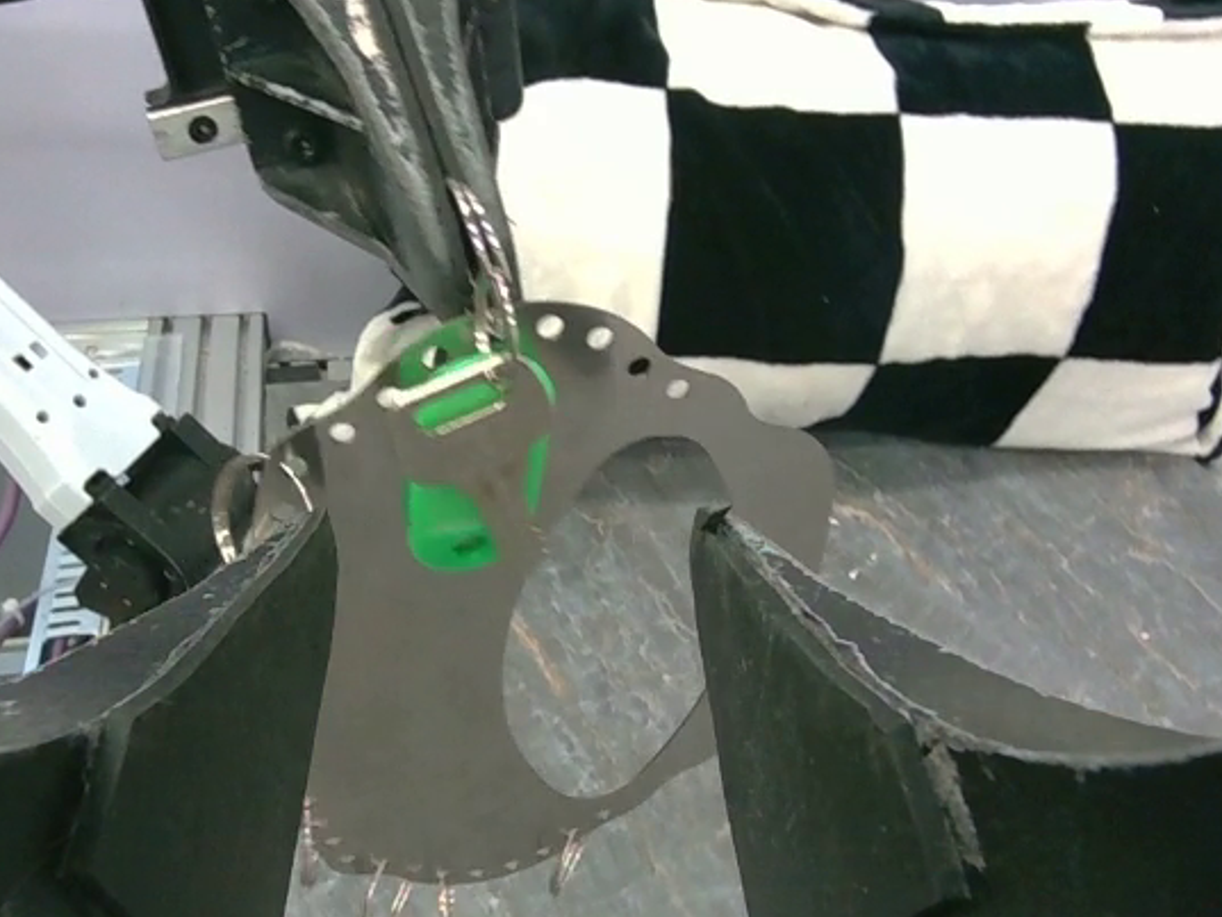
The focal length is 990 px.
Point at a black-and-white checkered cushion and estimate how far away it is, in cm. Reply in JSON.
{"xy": [900, 199], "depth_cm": 58.8}
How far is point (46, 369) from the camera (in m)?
0.45
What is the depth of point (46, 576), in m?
0.59
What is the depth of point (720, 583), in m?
0.13
